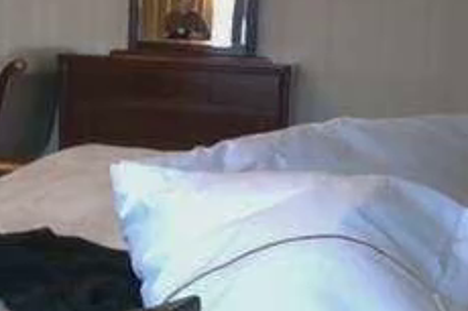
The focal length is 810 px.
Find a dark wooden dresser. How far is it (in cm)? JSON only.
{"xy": [123, 98], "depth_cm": 379.3}
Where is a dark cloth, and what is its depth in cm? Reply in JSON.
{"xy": [64, 289], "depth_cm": 102.5}
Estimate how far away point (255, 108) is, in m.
3.796
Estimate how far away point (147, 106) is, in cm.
379.4
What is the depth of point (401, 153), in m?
1.577
